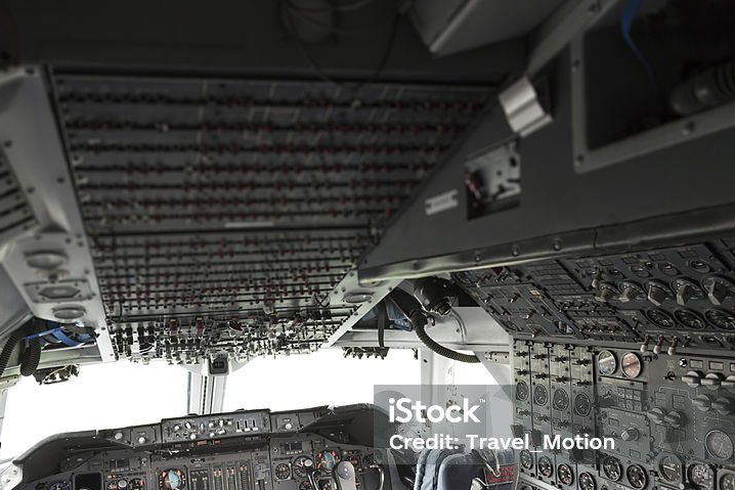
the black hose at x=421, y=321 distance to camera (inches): 85.5
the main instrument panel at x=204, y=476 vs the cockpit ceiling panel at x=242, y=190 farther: main instrument panel
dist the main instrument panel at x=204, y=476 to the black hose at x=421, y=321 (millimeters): 1367
